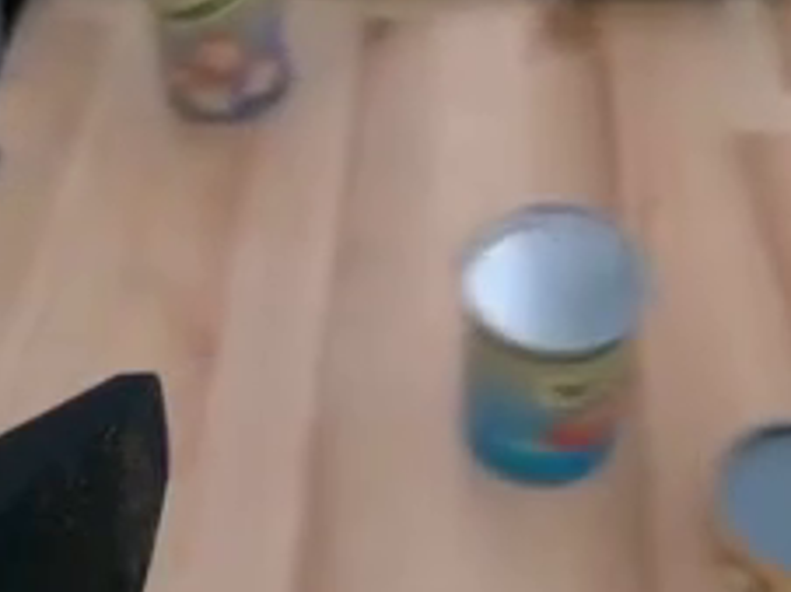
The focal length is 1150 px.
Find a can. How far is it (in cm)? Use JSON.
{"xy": [547, 271], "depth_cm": 41.5}
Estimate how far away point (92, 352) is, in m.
0.504
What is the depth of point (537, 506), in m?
0.456
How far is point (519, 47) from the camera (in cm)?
64.1
